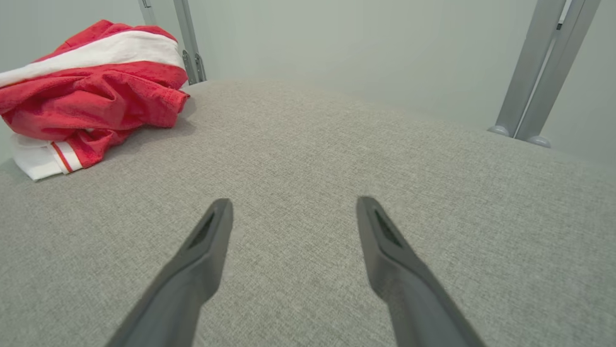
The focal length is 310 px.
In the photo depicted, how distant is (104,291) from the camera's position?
17.7 cm

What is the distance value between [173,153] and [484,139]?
29.8 centimetres

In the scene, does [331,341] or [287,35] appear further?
[287,35]

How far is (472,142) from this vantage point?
0.30 meters

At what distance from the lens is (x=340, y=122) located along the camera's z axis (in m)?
0.33

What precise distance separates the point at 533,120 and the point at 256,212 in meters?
0.55

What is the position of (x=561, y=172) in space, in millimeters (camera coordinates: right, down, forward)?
(202, -1, 260)

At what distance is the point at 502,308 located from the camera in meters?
0.16

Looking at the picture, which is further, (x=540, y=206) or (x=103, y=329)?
(x=540, y=206)

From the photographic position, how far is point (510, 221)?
208 millimetres

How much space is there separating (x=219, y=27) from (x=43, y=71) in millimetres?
767

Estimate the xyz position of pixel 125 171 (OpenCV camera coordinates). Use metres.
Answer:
(-0.169, -0.002, 0.275)

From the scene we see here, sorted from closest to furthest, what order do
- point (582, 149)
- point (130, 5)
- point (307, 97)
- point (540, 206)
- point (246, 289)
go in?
1. point (246, 289)
2. point (540, 206)
3. point (307, 97)
4. point (582, 149)
5. point (130, 5)

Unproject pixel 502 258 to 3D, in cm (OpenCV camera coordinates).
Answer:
(11.0, 4.9, 18.3)

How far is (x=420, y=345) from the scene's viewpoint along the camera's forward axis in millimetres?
65

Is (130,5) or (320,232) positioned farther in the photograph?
(130,5)

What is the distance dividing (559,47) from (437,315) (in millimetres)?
588

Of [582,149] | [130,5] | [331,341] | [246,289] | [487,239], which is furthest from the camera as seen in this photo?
[130,5]

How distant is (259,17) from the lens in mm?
838

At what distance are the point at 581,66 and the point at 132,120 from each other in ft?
2.03

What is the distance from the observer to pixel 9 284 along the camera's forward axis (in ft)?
0.61

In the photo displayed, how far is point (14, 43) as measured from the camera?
57.7 centimetres

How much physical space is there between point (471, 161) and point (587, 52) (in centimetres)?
37.2
